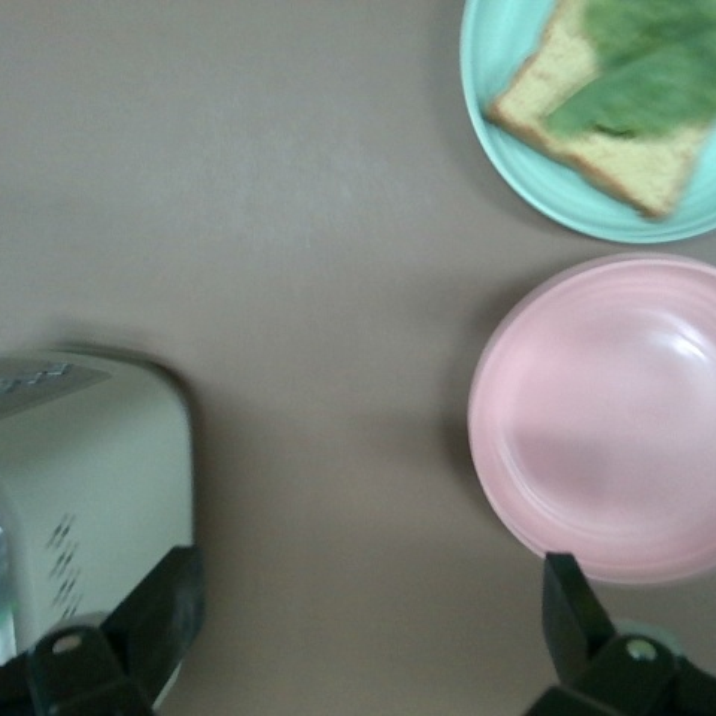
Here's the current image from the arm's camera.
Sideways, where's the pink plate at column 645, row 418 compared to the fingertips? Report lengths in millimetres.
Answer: right by 158
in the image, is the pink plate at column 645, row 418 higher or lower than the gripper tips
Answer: higher
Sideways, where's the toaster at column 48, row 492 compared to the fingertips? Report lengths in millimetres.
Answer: left by 144
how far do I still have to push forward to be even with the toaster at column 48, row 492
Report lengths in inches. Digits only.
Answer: 3.1
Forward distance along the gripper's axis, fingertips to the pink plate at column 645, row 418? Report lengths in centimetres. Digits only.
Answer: 20.2
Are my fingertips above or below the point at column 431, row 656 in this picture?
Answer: above
